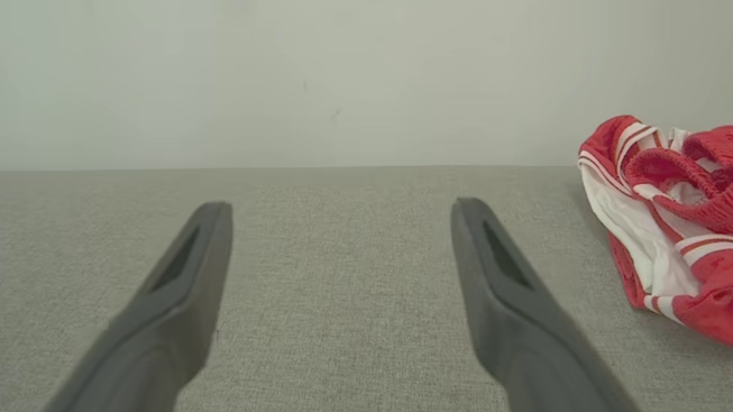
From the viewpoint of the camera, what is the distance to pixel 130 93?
66.0 centimetres

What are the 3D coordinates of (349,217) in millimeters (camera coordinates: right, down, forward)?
(-12, 8, 393)

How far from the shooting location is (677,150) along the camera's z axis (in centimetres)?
35.3

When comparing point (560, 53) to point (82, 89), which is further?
point (82, 89)

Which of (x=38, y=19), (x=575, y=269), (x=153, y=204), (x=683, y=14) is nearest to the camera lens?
(x=575, y=269)

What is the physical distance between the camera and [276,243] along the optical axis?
0.364 m

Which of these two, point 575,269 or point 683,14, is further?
point 683,14

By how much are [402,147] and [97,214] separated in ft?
1.133

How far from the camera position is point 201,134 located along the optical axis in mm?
673

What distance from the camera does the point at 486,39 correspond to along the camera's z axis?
0.585 m

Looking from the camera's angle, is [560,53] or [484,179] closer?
[484,179]

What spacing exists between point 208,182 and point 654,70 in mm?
465

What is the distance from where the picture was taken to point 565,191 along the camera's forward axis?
1.372 feet

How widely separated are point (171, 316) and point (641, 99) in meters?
0.616

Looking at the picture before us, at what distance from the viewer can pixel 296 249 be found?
1.164 feet

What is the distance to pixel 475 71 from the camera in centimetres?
60.0

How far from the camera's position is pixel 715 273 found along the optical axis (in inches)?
10.27

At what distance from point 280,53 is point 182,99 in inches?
5.35

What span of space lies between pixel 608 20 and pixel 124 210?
494 mm

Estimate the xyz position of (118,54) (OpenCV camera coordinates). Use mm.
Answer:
(-292, -179, 642)

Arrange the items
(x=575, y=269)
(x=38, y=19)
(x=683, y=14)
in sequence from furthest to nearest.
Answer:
(x=38, y=19) → (x=683, y=14) → (x=575, y=269)

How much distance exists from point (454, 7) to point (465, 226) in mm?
520

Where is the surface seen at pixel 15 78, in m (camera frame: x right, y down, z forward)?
(-0.435, -0.159, 0.671)
